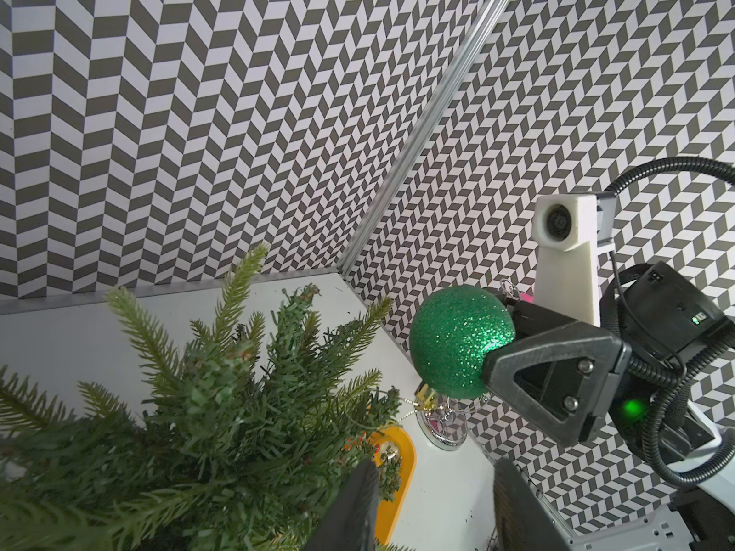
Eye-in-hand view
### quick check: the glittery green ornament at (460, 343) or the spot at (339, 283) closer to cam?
The glittery green ornament at (460, 343) is in front.

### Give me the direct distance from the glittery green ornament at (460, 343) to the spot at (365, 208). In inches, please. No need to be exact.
It's about 29 in.

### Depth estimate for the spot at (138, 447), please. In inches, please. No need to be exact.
Estimated at 6 in.

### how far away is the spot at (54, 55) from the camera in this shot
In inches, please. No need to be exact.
The depth is 14 in.

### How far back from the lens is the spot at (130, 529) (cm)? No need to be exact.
Around 13 cm.

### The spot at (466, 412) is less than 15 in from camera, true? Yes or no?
No

